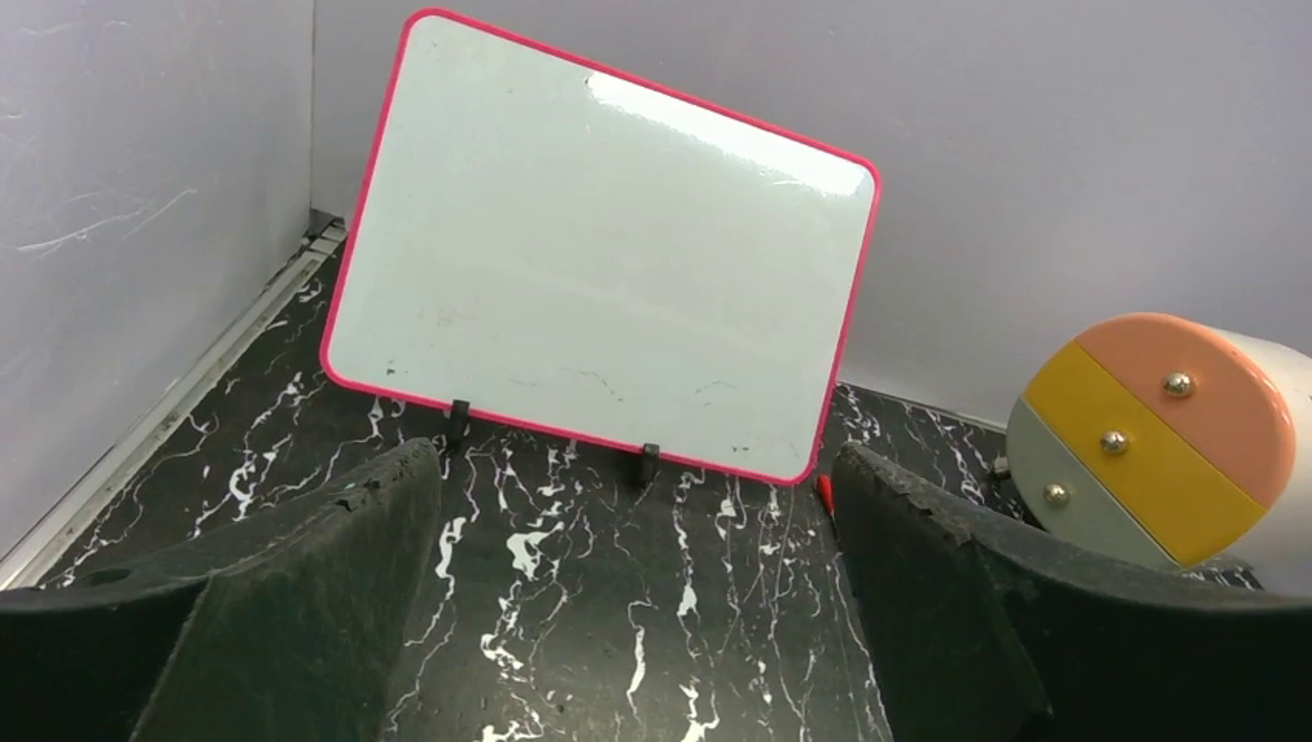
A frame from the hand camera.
Q: The pink-framed white board: how wide? Use cm.
A: 28.9
Q: What's the span of the pink-framed white board along its longest direction? Use cm.
A: 41.3
